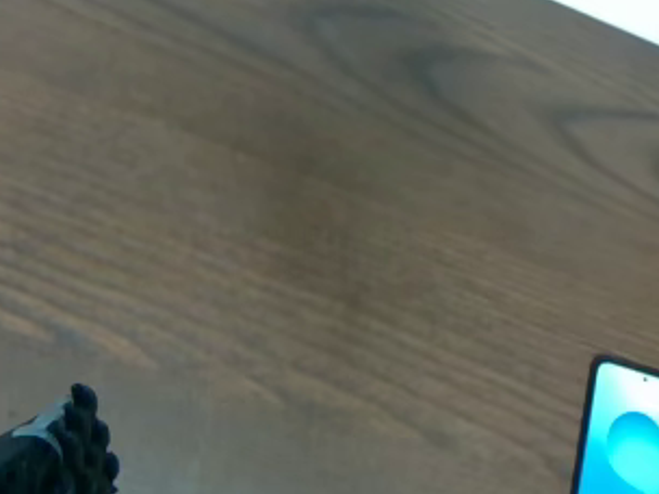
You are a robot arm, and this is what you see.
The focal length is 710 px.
<question>how far away is the surface at 46,16 from the camera in this shot</question>
<answer>I'd estimate 18.1 inches.</answer>
<question>What's the distance to the surface at 330,98 from the camera position?</question>
<answer>Somewhere near 18.9 inches.</answer>
<question>Next, the distance between the surface at 46,16 and the surface at 410,254.</question>
<answer>Somewhere around 10.8 inches.</answer>
<question>Find the distance between the surface at 211,245 and the camera.</question>
<answer>Roughly 17.4 inches from the viewpoint.</answer>
<question>How far off is the surface at 438,384 from whoever took this picture?</question>
<answer>The depth is 17.4 inches.</answer>
<question>From where this photo was taken, how far away is the surface at 410,254?</question>
<answer>Looks like 18.2 inches.</answer>
